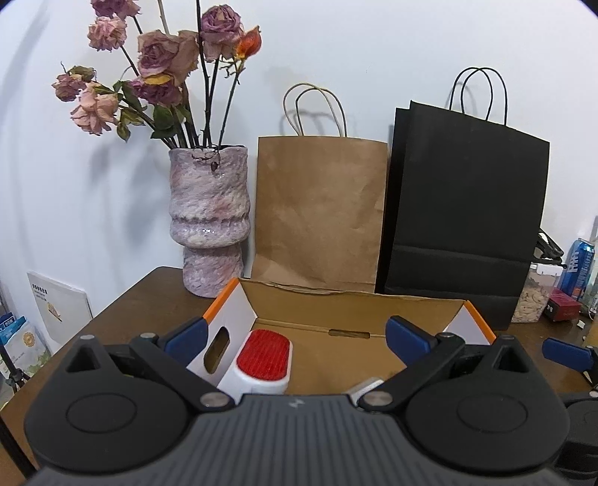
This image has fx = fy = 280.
> quick check: the dark wooden tabletop at column 149, row 295 or the open cardboard box at column 336, row 310 closer to cam?
A) the open cardboard box
B) the dark wooden tabletop
A
> Checking: how far is the matte black paper bag at column 467, row 209 from the dark wooden tabletop at column 149, row 295?
A) 25.6 centimeters
B) 52.3 centimeters
C) 107.0 centimeters
B
> Next: the red-bristled lint brush at column 265, row 353 or the matte black paper bag at column 467, row 209, which is closer to the camera?
A) the matte black paper bag
B) the red-bristled lint brush
B
